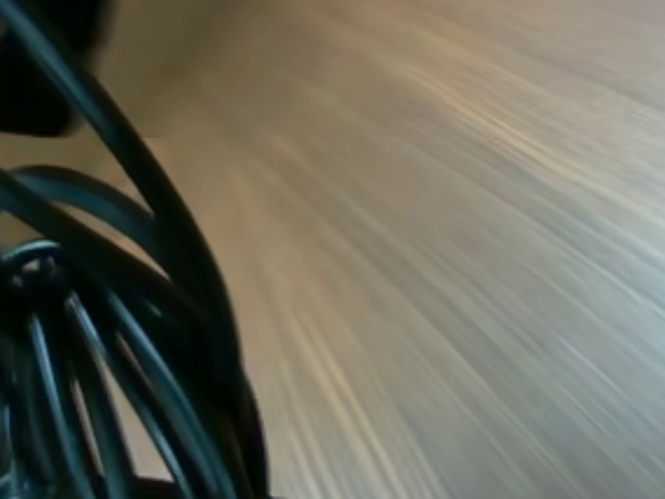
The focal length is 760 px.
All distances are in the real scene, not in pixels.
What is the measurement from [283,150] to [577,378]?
31.5 cm

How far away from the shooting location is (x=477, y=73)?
1.440ft

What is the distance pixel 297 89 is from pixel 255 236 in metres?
0.14

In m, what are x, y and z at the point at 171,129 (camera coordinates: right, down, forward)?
(-0.163, -0.120, 0.748)

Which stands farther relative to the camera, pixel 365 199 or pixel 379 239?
pixel 365 199

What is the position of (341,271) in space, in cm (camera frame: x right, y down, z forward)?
(0.4, 1.3, 43.1)

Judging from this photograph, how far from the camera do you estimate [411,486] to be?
12.68 inches

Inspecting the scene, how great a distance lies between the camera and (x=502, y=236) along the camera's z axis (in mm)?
361

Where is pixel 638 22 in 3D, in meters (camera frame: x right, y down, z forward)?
(0.142, -0.107, 0.372)

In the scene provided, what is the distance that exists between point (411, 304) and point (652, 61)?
6.02 inches

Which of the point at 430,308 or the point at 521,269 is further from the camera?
the point at 430,308

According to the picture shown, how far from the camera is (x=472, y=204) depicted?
1.266 feet

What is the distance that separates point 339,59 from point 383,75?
68mm

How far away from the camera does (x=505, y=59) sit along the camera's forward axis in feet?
1.41

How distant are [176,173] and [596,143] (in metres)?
0.42

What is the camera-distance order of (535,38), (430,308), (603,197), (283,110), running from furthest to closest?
(283,110) → (535,38) → (430,308) → (603,197)

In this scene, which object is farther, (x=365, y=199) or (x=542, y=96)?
(x=365, y=199)

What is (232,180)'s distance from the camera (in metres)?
0.59

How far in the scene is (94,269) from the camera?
0.10 meters

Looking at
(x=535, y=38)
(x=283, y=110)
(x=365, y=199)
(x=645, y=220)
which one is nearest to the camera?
(x=645, y=220)

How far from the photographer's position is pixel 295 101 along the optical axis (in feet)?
1.92

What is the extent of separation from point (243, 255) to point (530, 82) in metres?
0.22

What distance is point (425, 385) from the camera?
345 millimetres
